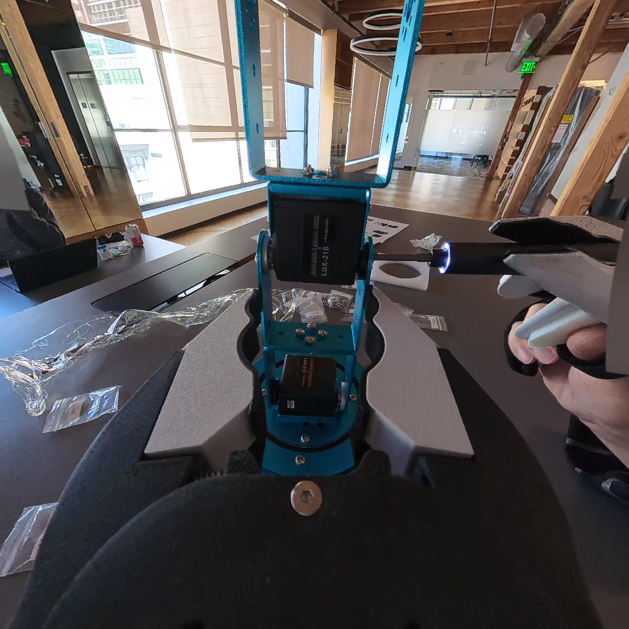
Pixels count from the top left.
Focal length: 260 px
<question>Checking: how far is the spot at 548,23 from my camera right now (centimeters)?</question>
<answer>Roughly 474.6 cm</answer>
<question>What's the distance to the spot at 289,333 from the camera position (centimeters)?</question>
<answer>Roughly 16.3 cm</answer>
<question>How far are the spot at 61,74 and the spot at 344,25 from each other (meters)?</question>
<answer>Roughly 5.323 m</answer>
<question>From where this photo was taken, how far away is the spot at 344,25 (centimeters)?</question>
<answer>Roughly 496.3 cm</answer>
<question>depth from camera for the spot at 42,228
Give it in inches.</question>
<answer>Roughly 56.2 in</answer>
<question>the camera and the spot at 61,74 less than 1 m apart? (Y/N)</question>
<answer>N</answer>
